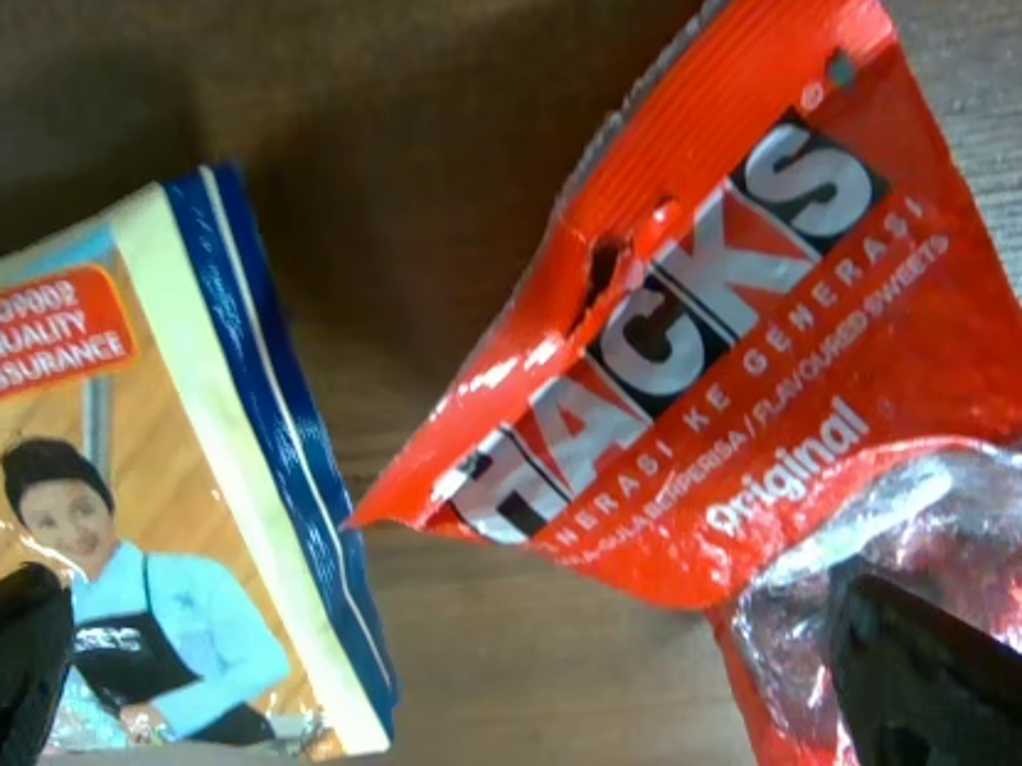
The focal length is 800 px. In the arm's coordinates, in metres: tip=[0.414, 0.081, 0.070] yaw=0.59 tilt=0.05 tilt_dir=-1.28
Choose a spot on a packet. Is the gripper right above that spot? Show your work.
Packet: pixel (57, 419)
Going straight down, the gripper lands at: (453, 412)
Gap right in the image: about -0.066 m
Gap up in the image: about -0.002 m
Image right, in the arm's axes = (cos(yaw), sin(yaw)) = (cos(0.59), sin(0.59)) = (0.831, 0.556)
Image up, in the arm's axes = (-sin(yaw), cos(yaw)) = (-0.556, 0.831)
Move = gap right * image right + gap up * image up = -0.066 * (0.831, 0.556) + (-0.002) * (-0.556, 0.831) = (-0.054, -0.038) m
Target = tip + move = (0.414, 0.081) + (-0.054, -0.038) = (0.360, 0.043) m
Distance to move = sqrt((-0.054)^2 + (-0.038)^2) = 0.066 m
Lined up (within 0.02 m)? 0.066 >= 0.02, so no
